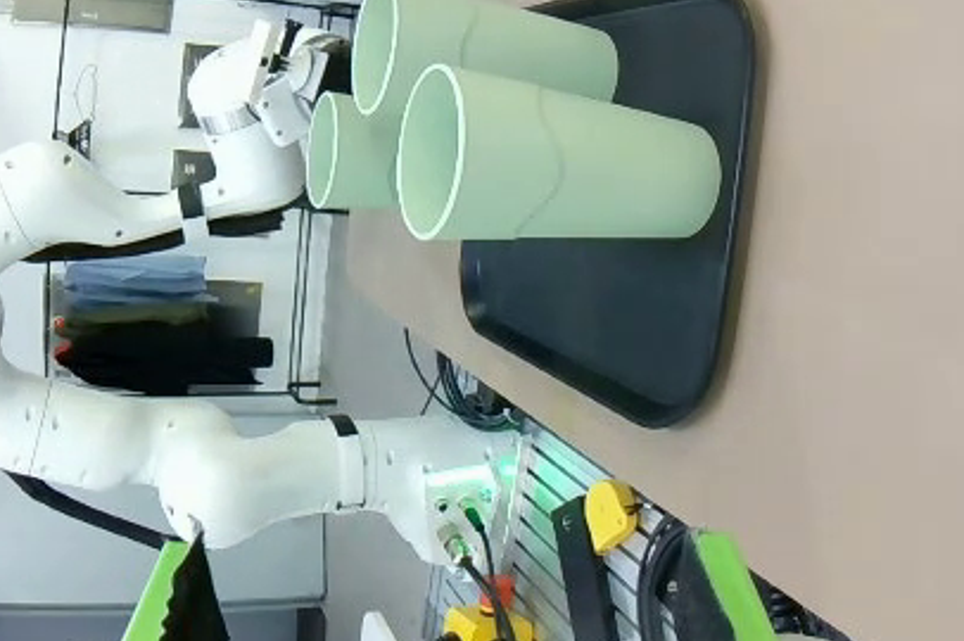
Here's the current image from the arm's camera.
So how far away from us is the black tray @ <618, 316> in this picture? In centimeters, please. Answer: About 53.7cm
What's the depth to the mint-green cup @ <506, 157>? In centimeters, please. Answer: About 38.6cm
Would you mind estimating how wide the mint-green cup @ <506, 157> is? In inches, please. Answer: About 2.8in
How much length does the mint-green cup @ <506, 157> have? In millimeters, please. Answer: About 170mm
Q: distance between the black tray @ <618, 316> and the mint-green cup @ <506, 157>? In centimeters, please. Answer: About 18.7cm
